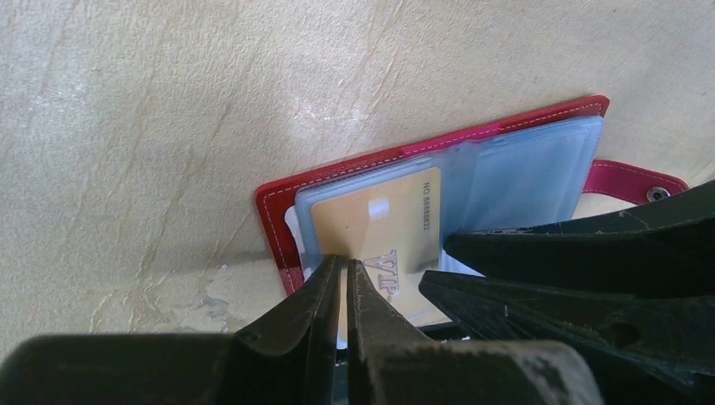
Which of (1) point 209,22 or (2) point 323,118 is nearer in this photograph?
(1) point 209,22

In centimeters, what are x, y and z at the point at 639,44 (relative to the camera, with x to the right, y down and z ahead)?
(12.2, -7.1, 15.9)

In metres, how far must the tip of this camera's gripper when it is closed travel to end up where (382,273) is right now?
0.025

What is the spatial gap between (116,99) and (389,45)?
81 millimetres

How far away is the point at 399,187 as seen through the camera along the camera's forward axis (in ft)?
0.471

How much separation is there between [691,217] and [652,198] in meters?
0.079

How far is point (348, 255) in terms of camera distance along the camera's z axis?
6.01 inches

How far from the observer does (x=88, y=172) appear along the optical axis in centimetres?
10.4

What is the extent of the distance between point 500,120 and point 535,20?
0.038m

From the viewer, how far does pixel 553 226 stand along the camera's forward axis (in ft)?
0.482

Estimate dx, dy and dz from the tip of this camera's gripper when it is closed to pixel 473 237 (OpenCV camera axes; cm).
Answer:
(5.8, -1.0, 1.5)

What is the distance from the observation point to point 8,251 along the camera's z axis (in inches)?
4.26

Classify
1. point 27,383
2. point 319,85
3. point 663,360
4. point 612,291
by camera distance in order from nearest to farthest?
point 27,383
point 663,360
point 319,85
point 612,291

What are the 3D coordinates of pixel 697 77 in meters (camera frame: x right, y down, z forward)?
(0.175, -0.067, 0.188)

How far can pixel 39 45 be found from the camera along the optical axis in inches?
3.35

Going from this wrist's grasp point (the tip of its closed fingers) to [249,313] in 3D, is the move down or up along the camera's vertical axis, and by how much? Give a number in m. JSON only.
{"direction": "down", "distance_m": 0.024}

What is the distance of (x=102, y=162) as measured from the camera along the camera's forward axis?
0.342ft

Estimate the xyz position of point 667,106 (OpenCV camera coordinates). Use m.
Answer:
(0.163, -0.053, 0.192)

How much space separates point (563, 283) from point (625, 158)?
4.18 inches

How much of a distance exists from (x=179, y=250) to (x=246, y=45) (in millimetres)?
76

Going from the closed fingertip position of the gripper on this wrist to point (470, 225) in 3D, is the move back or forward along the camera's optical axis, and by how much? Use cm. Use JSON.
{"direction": "forward", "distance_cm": 2.2}

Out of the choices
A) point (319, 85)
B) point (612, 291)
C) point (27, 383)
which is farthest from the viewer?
point (612, 291)

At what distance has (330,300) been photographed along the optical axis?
0.336 feet

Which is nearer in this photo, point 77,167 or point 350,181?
point 77,167

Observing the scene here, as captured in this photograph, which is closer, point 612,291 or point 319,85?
point 319,85

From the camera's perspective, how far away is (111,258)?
12.2 cm

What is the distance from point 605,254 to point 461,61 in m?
0.087
